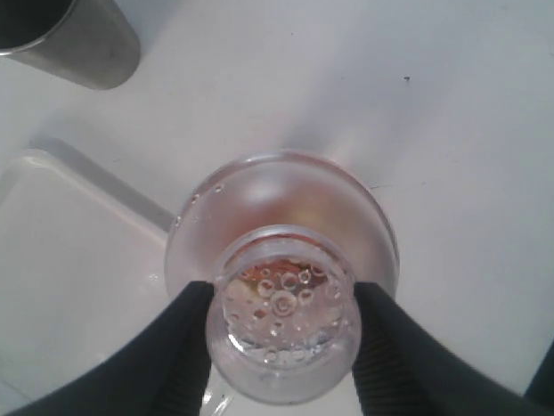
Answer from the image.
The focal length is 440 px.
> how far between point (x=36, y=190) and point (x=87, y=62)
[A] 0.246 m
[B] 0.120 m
[B]
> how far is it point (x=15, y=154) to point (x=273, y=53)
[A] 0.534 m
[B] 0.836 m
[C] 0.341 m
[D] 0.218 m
[D]
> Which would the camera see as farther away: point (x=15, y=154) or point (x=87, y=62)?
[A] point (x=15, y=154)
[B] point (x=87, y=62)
[A]
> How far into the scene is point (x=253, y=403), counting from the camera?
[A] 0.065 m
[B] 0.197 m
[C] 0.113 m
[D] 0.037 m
[A]
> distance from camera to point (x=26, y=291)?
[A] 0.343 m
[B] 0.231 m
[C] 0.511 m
[A]
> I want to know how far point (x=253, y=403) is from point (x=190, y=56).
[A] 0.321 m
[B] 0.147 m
[A]
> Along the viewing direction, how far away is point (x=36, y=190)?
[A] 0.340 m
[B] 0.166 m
[A]
